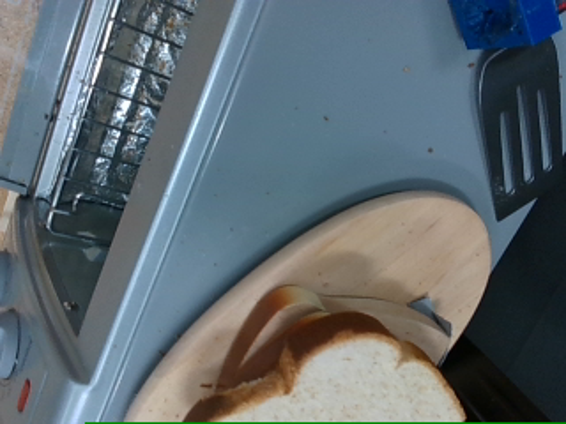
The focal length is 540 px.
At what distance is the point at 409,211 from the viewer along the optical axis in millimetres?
232

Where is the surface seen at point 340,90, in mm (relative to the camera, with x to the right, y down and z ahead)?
(19, -47, 213)

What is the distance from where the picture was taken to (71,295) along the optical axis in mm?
275

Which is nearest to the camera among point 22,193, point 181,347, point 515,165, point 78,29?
point 181,347

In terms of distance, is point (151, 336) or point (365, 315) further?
point (151, 336)

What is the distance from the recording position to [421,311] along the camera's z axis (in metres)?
0.26

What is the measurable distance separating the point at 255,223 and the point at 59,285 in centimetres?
12.4

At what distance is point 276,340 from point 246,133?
80mm

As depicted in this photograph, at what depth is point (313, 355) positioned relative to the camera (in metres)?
0.19

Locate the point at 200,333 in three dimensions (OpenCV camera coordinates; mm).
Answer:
(-37, 50, 219)

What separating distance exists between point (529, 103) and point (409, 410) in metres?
0.14

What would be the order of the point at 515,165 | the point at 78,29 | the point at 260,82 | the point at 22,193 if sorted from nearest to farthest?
the point at 260,82 → the point at 515,165 → the point at 78,29 → the point at 22,193

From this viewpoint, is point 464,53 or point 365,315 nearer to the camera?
point 365,315

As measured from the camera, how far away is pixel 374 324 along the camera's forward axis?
0.20 m

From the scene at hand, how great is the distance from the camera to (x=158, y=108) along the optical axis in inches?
14.40

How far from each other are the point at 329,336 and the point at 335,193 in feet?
0.22

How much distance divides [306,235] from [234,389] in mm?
66

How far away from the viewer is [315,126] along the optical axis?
0.707ft

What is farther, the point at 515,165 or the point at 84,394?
the point at 515,165

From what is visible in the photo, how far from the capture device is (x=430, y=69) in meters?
0.22

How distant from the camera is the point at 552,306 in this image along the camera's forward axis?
41.4cm

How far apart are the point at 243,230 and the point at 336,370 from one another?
2.68 inches

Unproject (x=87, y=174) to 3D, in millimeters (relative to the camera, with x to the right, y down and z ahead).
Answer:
(-134, -24, 359)
